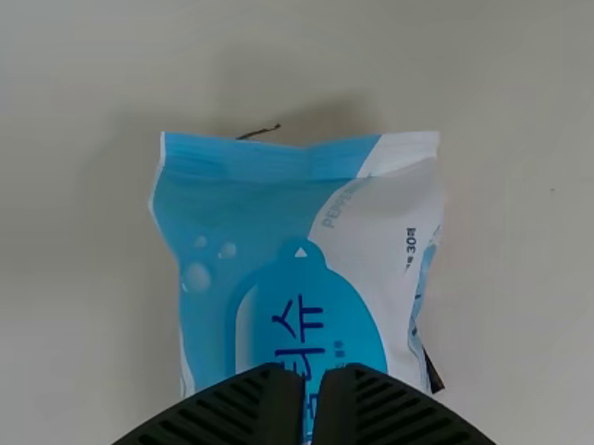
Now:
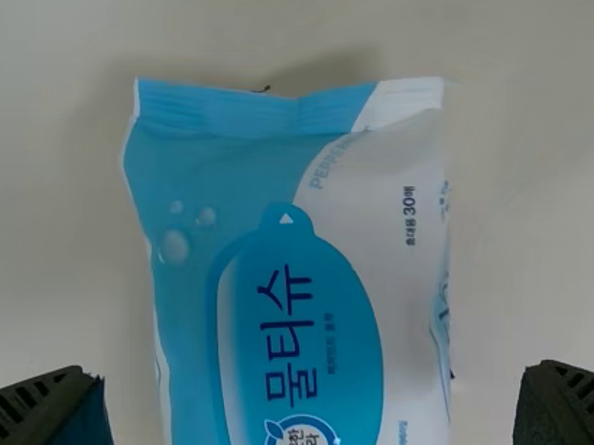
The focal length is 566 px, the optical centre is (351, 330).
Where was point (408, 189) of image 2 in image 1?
[410, 230]
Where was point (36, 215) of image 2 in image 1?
[53, 244]
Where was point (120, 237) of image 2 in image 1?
[133, 265]
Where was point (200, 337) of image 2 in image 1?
[219, 360]
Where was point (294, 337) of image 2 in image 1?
[306, 363]
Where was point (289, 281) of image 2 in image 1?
[302, 310]
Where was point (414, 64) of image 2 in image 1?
[407, 112]
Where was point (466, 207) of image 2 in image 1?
[453, 240]
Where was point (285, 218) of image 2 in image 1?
[300, 252]
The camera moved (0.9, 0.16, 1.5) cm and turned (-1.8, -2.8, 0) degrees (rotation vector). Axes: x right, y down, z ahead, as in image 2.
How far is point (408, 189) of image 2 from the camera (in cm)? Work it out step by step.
Match in image 1: (410, 230)
Lens distortion: small
Corrected for the turn = (410, 230) rotated by (1.8, 2.8, 0) degrees = (439, 211)
Parallax in x = 439 - 408 = 31 px
Pixels from centre = 439 - 351 = 88 px
Depth = (focal length * move right - pixels from centre * move ahead) / parallax = (566 * 0.9 - 88 * 1.5) / 31 = (509.4 - 132) / 31 = 377.4 / 31 = 12.2 cm
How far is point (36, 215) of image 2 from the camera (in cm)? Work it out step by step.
Match in image 1: (53, 244)
Lens distortion: small
Corrected for the turn = (53, 244) rotated by (1.8, 2.8, 0) degrees = (86, 228)
Parallax in x = 86 - 36 = 50 px
Pixels from centre = 86 - 351 = -265 px
Depth = (focal length * move right - pixels from centre * move ahead) / parallax = (566 * 0.9 - (-265) * 1.5) / 50 = (509.4 - (-397.5)) / 50 = 906.9 / 50 = 18.1 cm
